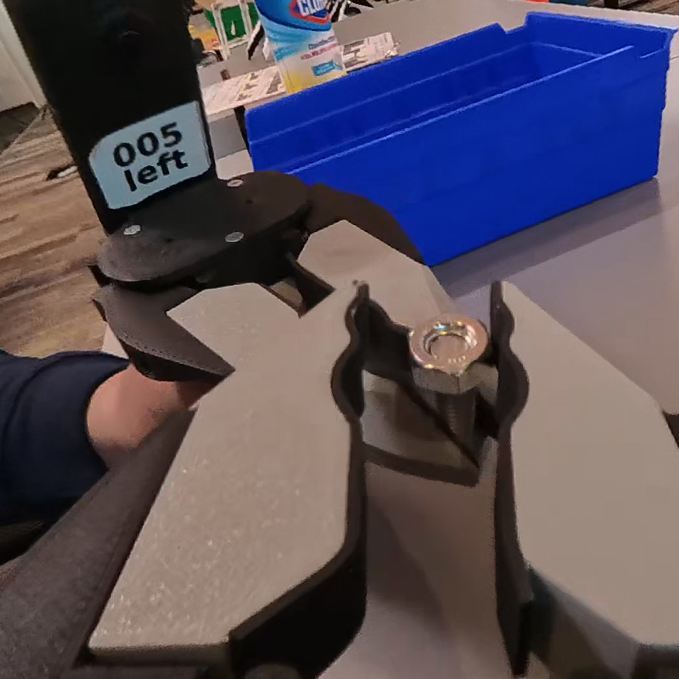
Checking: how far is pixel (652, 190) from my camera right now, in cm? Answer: approx. 43.2 cm
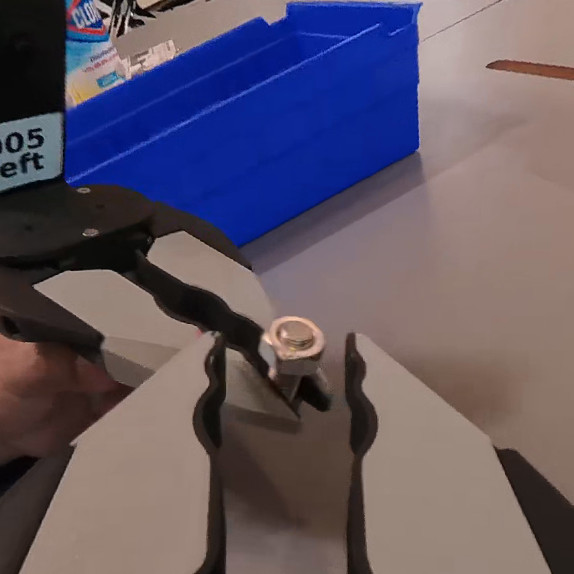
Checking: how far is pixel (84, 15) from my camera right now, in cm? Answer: approx. 75.1 cm
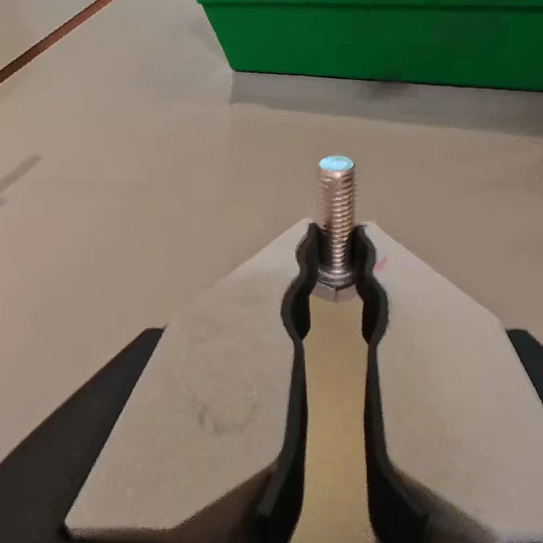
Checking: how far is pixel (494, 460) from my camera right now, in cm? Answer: approx. 6.9 cm
